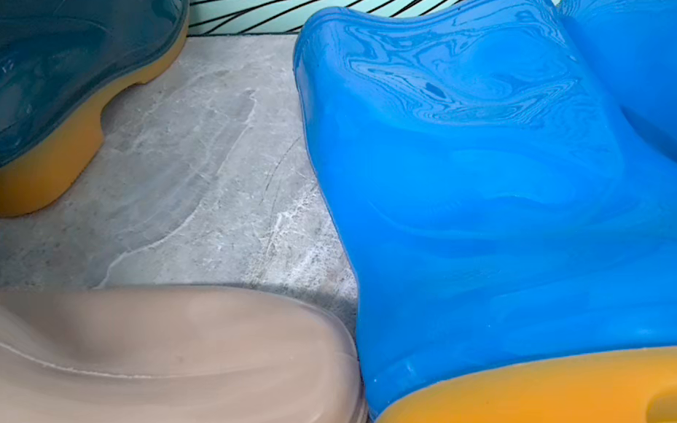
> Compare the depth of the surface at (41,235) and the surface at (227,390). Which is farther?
surface at (41,235)
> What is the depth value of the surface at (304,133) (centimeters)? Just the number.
27.9
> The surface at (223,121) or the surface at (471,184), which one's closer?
surface at (471,184)
